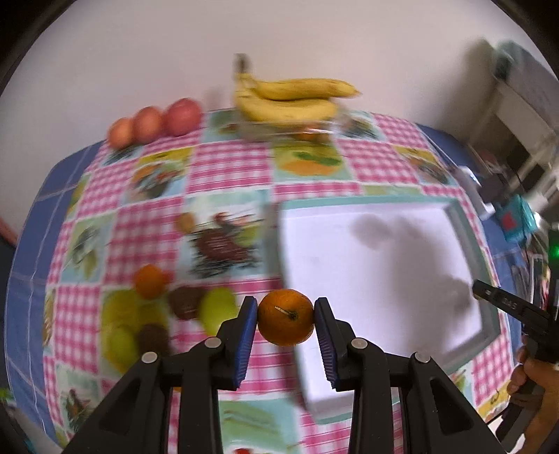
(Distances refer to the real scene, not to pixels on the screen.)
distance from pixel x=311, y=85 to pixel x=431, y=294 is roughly 35.3 centimeters
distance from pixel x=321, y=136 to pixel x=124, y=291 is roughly 36.6 centimeters
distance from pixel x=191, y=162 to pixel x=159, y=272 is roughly 18.8 centimeters
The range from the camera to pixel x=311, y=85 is 27.1 centimeters.
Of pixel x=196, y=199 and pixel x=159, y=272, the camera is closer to pixel x=159, y=272.
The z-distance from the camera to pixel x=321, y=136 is 31.6 centimeters.
